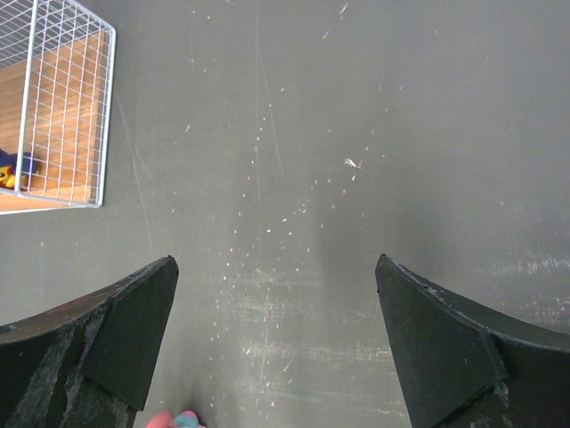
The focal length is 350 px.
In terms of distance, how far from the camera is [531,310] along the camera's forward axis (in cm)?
19.6

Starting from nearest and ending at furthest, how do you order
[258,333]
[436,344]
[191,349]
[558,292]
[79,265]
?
[436,344] → [558,292] → [258,333] → [191,349] → [79,265]

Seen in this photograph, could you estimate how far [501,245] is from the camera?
0.674 feet

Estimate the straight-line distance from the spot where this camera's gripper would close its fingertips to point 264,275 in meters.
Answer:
0.127

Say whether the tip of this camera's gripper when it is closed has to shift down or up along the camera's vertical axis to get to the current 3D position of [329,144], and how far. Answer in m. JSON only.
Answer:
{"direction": "up", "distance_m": 0.074}

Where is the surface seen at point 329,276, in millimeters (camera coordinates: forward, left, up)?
(249, -32, -43)

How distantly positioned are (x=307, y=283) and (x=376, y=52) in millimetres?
175

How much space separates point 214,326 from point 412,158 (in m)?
0.201

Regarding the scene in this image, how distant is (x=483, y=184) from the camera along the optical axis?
0.213 meters

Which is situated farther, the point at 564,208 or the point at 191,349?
the point at 191,349

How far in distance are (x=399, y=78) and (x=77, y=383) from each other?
24.7 centimetres

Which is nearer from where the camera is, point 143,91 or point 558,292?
point 558,292

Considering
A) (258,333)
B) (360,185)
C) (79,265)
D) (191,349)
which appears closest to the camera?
(360,185)

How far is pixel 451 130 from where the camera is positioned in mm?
224

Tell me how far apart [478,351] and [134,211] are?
32.9 centimetres

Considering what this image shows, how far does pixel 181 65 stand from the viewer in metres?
0.334

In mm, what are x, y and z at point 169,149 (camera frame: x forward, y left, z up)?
(329, 109, 64)

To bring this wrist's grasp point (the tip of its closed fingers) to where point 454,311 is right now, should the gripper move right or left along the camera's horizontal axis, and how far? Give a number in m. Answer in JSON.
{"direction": "right", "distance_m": 0.047}

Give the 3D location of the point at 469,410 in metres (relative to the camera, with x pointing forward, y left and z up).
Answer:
(0.078, -0.042, -0.044)

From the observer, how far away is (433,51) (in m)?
0.234

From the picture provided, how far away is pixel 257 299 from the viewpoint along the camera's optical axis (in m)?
0.273

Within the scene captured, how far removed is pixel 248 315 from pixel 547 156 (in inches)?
8.86

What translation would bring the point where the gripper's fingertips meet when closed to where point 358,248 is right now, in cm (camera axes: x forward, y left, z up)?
(9.3, -5.5, -0.2)

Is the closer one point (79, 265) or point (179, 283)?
point (179, 283)

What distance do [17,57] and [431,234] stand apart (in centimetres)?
54.2

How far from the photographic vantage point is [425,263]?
22.3 centimetres

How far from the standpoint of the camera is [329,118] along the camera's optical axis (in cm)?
26.2
